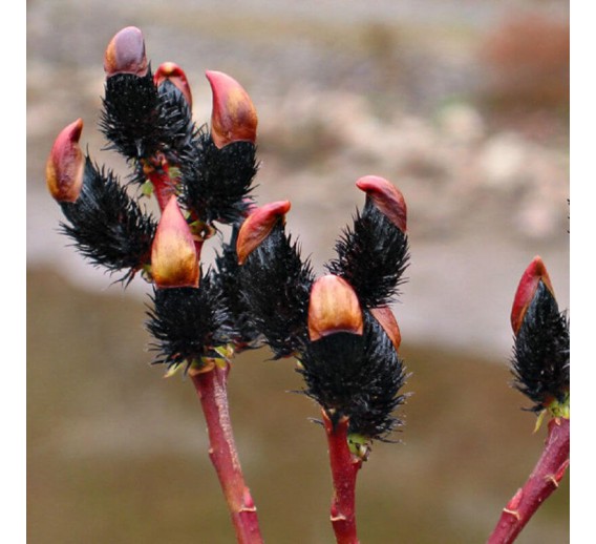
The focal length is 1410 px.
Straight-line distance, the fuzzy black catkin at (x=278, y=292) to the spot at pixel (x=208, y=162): 26 mm.
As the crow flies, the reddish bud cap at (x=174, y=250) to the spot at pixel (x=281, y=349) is 20 mm.
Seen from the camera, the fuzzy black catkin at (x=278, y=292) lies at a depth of 187 mm.
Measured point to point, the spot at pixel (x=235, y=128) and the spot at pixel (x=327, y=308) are 35 mm apart.
